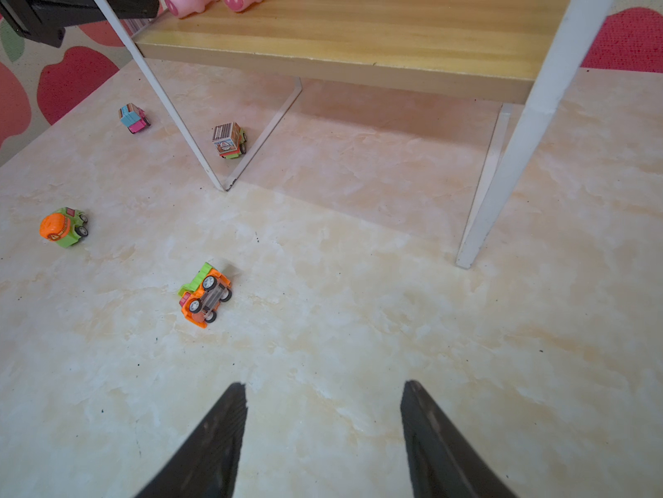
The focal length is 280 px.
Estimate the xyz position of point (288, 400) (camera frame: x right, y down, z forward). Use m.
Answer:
(-0.035, 0.112, 0.226)

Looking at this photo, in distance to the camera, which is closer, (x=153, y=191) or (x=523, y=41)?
(x=523, y=41)

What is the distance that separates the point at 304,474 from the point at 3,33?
2.546 feet

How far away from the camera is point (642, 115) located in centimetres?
30.2

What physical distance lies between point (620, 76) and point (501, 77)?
1.196 feet

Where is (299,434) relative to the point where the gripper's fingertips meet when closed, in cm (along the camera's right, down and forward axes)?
(-2.0, 8.4, 11.8)

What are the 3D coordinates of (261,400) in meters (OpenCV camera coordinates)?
(-0.057, 0.114, 0.228)

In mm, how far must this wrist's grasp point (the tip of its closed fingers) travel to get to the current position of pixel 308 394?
144

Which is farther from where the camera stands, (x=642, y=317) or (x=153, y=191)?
(x=153, y=191)

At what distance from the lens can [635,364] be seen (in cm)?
20.5

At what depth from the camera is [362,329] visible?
24.3cm

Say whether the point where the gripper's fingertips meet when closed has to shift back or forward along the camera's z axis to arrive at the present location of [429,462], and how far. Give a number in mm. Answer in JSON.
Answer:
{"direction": "back", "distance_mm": 19}

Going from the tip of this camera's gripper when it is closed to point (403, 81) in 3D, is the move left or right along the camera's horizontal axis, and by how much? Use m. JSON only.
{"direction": "right", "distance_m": 0.041}

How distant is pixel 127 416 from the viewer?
0.238m

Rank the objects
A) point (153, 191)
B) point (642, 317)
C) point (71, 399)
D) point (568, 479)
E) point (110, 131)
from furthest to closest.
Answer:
point (110, 131), point (153, 191), point (71, 399), point (642, 317), point (568, 479)

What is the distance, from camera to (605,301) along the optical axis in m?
0.226

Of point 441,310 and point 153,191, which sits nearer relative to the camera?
point 441,310

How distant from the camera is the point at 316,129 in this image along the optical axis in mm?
374

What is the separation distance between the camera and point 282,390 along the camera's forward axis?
0.753 feet

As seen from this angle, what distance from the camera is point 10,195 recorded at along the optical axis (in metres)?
0.407

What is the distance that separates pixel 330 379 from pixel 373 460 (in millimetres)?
57

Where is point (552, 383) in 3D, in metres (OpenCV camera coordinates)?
(0.157, 0.089, 0.207)

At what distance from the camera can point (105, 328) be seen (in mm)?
279

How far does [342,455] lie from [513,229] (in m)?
0.233

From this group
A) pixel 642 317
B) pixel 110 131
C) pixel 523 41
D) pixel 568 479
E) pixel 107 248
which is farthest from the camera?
pixel 110 131

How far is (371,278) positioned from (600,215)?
21.3 cm

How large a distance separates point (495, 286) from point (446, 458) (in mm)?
211
